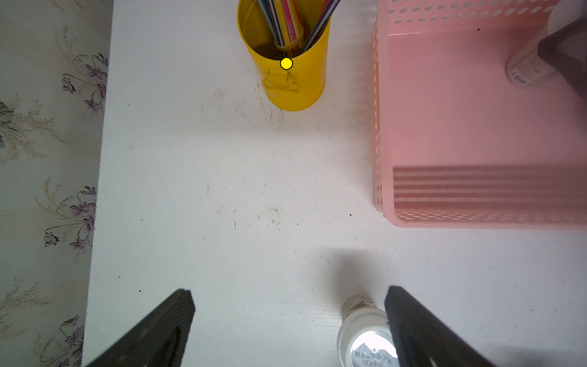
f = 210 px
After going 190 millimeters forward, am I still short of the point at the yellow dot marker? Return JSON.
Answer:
{"value": false}
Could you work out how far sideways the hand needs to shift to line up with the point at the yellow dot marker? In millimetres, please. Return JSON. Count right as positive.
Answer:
{"right_mm": -4}
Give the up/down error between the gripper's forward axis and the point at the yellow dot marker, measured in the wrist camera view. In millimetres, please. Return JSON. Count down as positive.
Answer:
{"down_mm": -93}
